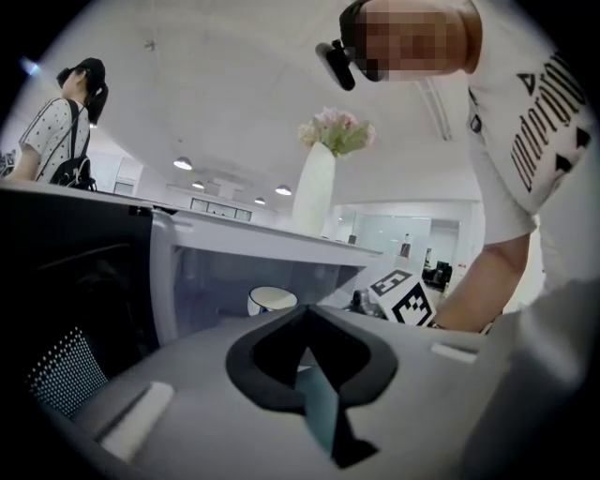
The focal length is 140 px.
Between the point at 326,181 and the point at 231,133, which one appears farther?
the point at 231,133

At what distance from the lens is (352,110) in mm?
1978

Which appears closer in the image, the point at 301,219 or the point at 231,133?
the point at 301,219

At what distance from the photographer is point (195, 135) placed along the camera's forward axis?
3.082m

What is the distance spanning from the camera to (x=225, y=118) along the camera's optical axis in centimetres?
259.0

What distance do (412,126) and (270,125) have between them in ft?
9.875

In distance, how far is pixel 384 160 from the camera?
2784mm

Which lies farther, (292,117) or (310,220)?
(292,117)

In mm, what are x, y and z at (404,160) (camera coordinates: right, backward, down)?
(2215, -2442, -1683)

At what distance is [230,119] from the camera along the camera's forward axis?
103.37 inches

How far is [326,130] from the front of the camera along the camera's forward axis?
0.810 feet

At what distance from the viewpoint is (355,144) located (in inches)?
10.06

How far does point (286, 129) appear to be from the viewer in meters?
2.902

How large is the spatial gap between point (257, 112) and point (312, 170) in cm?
356.9

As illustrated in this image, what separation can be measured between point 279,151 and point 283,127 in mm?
906

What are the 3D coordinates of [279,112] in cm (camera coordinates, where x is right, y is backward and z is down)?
(-46.6, -238.1, -267.0)

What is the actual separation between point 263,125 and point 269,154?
44.11 inches
